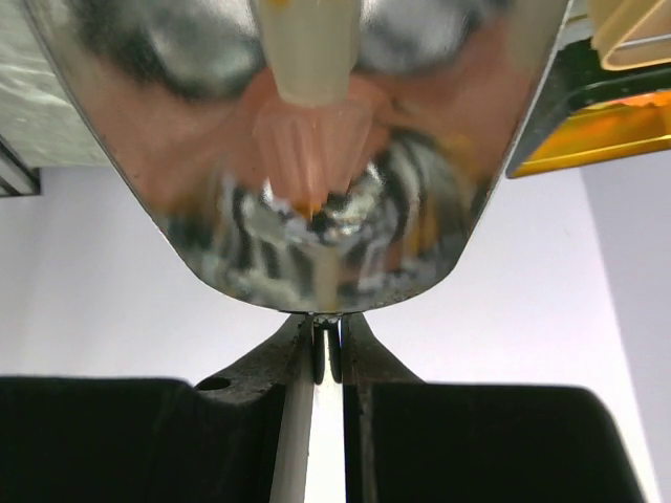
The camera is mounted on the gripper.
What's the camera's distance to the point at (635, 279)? I'd estimate 59.0 centimetres.
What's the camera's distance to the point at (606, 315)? I'd estimate 61.3 centimetres.
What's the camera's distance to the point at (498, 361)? I'd estimate 52.7 centimetres.
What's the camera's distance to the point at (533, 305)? I'd estimate 56.3 centimetres.
